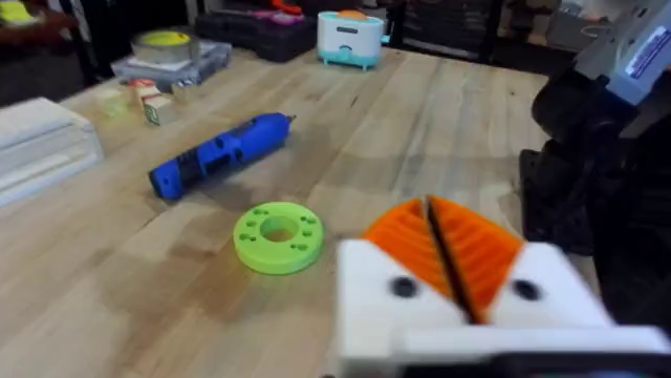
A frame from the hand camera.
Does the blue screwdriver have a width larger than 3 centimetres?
Yes.

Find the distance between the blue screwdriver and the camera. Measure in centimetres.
45.2 centimetres.

